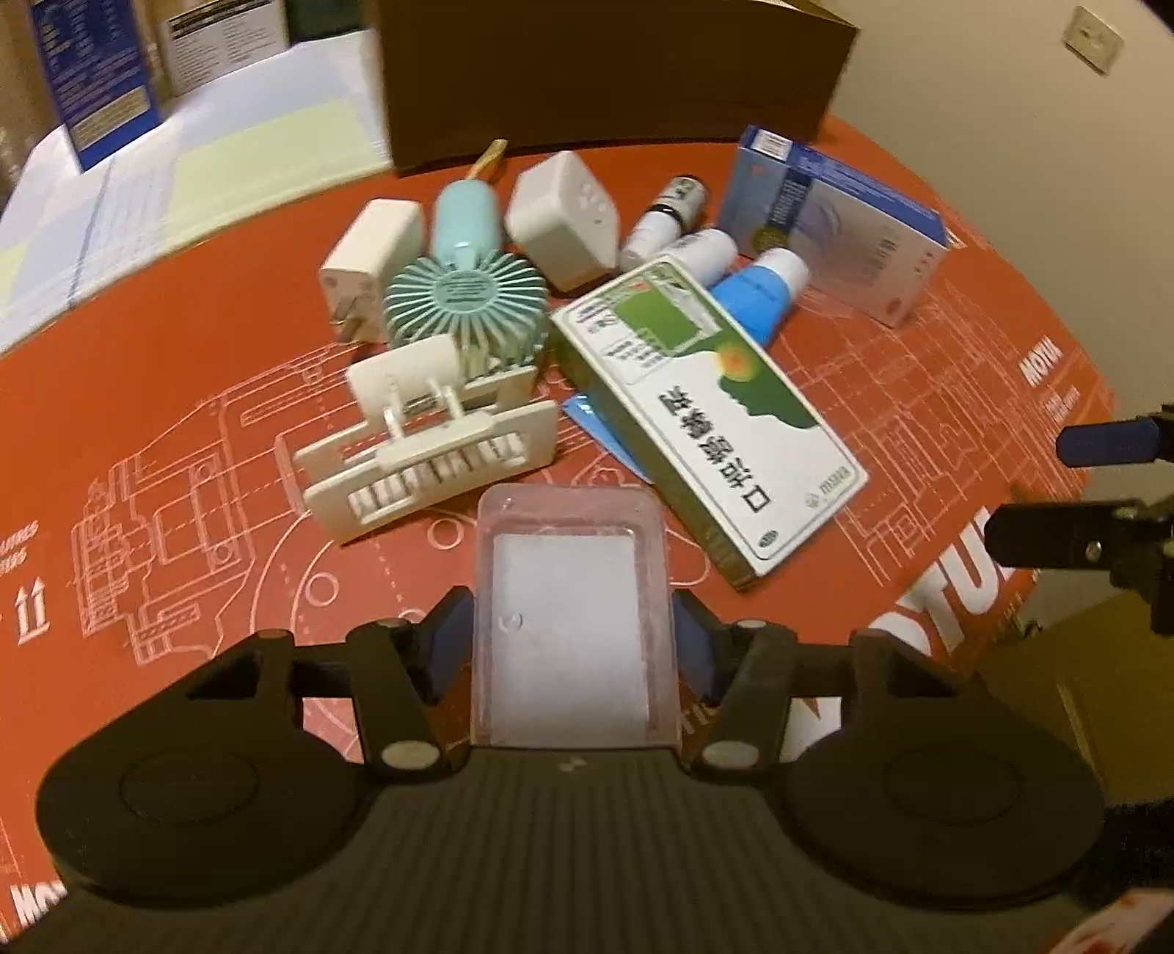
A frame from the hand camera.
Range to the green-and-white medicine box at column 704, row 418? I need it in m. around 0.172 meters
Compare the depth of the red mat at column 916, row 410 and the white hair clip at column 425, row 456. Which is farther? the red mat
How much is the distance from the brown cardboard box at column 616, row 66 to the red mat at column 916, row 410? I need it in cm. around 26.0 centimeters
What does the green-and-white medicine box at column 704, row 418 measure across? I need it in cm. around 5.9 centimeters
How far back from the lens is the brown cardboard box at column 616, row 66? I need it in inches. around 10.4 inches
